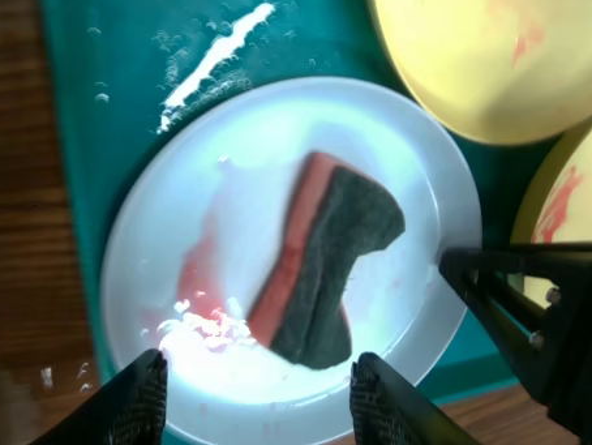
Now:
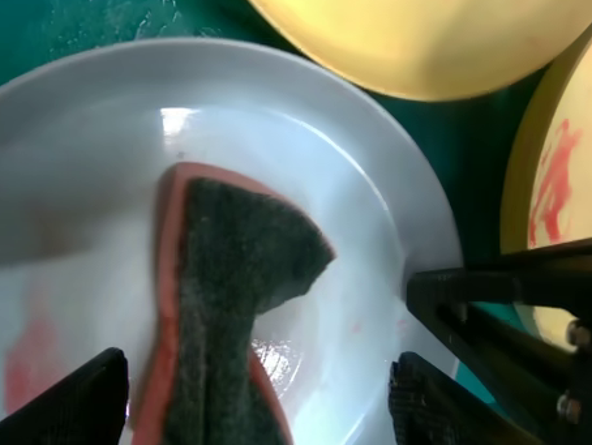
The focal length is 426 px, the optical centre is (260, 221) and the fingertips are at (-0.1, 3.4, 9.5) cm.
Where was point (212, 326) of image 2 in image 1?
[328, 258]
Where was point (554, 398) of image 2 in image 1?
[528, 335]
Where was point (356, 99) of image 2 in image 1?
[438, 133]
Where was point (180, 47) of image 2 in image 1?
[342, 85]
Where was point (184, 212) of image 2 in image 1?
[328, 185]
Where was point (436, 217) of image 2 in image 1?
[469, 216]
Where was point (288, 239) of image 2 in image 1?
[387, 214]
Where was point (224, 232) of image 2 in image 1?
[348, 203]
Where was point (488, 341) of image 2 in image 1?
[492, 296]
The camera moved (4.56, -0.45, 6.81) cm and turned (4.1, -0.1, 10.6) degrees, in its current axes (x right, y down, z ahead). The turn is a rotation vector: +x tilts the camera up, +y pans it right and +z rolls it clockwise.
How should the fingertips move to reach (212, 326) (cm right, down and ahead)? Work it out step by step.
Match in image 1: (328, 258)
Lens distortion: small
Corrected for the turn = (328, 258) rotated by (-4.1, 0.1, -10.6) degrees = (338, 275)
Disparity in x = 338 − 212 = 126 px
Pixels from centre = 338 − 260 = 78 px
Depth = (focal length × move right − pixels from centre × move ahead) / disparity = (426 × 4.56 − 78 × 6.81) / 126 = (1942.56 − 531.18) / 126 = 1411.38 / 126 = 11.2 cm
Right of the camera = (x − centre x) × depth / focal length = (212 − 260) × 11.2 / 426 = -1.3 cm
Down from the camera = (y − centre y) × depth / focal length = (326 − 221) × 11.2 / 426 = 2.8 cm
Offset = (right, down, depth) − fingertips = (-1.3, 2.8, 11.2) − (-0.1, 3.4, 9.5) = (-1.2, -0.6, 1.7) cm
Between the fingers? no
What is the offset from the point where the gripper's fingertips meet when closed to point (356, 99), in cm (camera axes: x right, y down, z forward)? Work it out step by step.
Match in image 1: (438, 133)
Lens distortion: small
Corrected for the turn = (438, 133) rotated by (-4.1, 0.1, -10.6) degrees = (420, 133)
Disparity in x = 420 − 356 = 64 px
Pixels from centre = 420 − 260 = 160 px
Depth = (focal length × move right − pixels from centre × move ahead) / disparity = (426 × 4.56 − 160 × 6.81) / 64 = (1942.56 − 1089.6) / 64 = 852.96 / 64 = 13.3 cm
Right of the camera = (x − centre x) × depth / focal length = (356 − 260) × 13.3 / 426 = 3.0 cm
Down from the camera = (y − centre y) × depth / focal length = (99 − 221) × 13.3 / 426 = -3.8 cm
Offset = (right, down, depth) − fingertips = (3.0, -3.8, 13.3) − (-0.1, 3.4, 9.5) = (3.1, -7.2, 3.8) cm
Between the fingers? no
